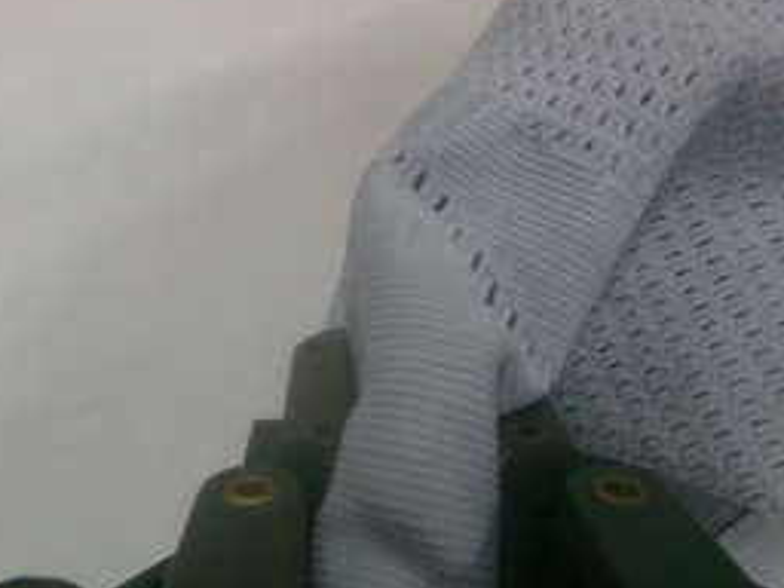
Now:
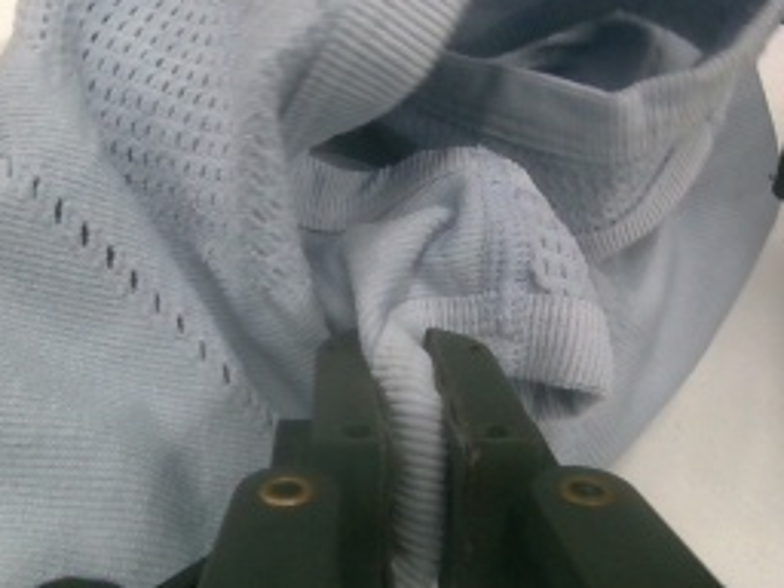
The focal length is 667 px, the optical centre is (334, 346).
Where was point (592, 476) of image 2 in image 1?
on the gripper
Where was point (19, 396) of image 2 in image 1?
hidden
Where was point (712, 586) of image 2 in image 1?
on the gripper
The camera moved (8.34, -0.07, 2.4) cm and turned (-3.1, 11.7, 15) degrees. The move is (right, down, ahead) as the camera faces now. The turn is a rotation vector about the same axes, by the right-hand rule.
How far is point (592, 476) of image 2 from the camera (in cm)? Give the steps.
Same point in image 1: it moves with the camera, so can't triangulate
Depth: about 7.3 cm
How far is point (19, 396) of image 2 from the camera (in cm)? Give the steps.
Same point in image 1: hidden, so can't triangulate
Depth: about 11.3 cm
